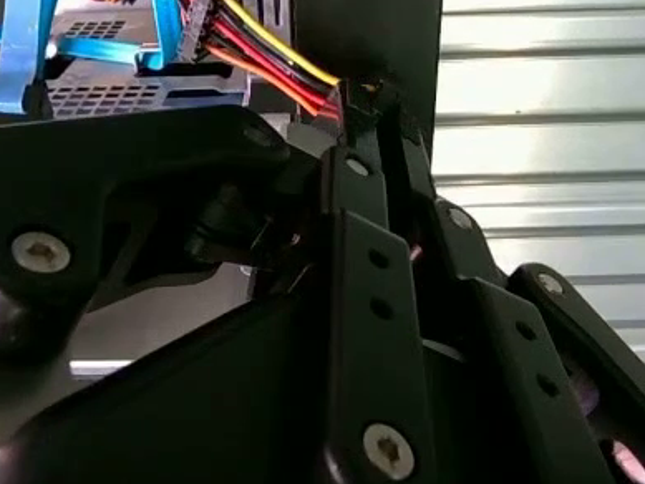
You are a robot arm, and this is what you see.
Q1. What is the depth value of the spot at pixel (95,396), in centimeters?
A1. about 6.6 centimeters

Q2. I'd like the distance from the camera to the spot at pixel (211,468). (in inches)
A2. about 2.6 inches

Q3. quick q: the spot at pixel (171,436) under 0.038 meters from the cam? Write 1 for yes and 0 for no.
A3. 0

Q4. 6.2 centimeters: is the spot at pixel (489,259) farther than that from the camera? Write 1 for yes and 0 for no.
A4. 1

